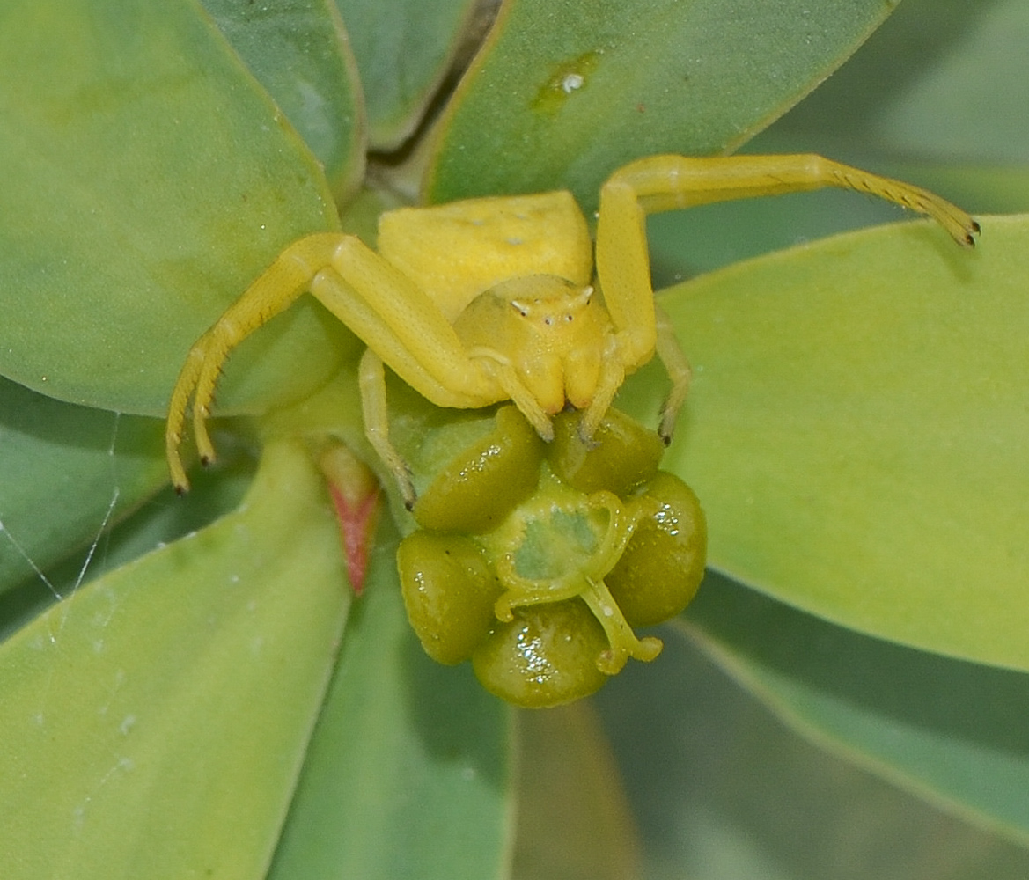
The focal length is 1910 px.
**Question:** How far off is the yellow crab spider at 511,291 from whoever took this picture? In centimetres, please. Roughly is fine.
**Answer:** 5 centimetres

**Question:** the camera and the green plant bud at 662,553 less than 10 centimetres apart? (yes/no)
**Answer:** yes

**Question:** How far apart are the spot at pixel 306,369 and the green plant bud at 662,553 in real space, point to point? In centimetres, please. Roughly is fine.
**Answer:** 1 centimetre

